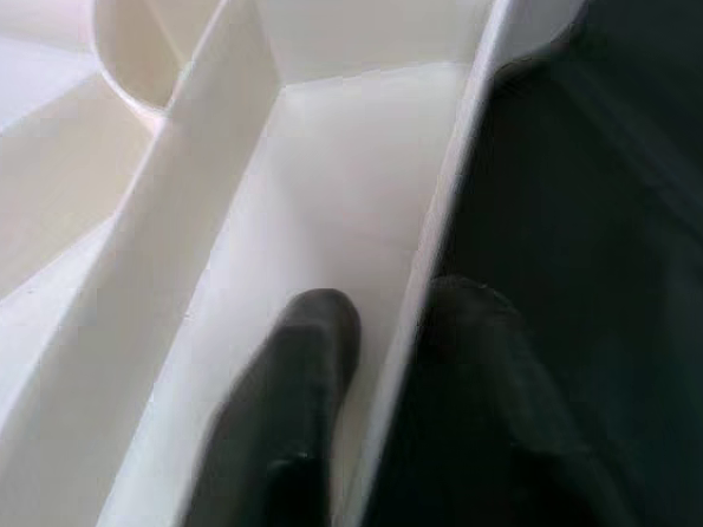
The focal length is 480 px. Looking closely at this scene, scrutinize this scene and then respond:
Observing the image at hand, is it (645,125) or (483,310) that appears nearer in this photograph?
(483,310)

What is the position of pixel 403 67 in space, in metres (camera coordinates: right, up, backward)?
(0.016, 0.059, -0.145)

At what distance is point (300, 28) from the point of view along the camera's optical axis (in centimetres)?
14.2

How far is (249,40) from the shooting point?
0.135 metres

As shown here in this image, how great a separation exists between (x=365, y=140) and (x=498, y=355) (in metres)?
0.090

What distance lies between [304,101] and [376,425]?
0.111 meters

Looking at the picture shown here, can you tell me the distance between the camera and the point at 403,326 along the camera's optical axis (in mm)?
73

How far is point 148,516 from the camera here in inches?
3.86

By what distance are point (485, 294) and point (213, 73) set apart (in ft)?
0.279

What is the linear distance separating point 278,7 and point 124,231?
0.085m

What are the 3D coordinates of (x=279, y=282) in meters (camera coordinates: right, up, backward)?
(-0.018, -0.005, -0.121)

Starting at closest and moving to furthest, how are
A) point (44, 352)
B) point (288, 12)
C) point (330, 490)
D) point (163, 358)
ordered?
point (330, 490) → point (44, 352) → point (163, 358) → point (288, 12)

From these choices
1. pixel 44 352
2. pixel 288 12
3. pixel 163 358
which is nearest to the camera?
pixel 44 352

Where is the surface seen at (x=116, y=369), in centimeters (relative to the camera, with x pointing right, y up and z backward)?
(-4.9, -2.2, -9.8)

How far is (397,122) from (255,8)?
0.052m

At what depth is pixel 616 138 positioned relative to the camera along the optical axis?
0.429ft

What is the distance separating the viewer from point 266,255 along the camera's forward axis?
126 millimetres

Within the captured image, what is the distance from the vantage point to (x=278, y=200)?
0.135m

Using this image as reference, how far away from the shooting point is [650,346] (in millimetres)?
105

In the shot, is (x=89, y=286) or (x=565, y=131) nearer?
(x=89, y=286)

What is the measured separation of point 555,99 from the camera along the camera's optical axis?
139 millimetres

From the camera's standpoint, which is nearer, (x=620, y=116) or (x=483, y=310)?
(x=483, y=310)

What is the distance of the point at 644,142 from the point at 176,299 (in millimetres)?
129
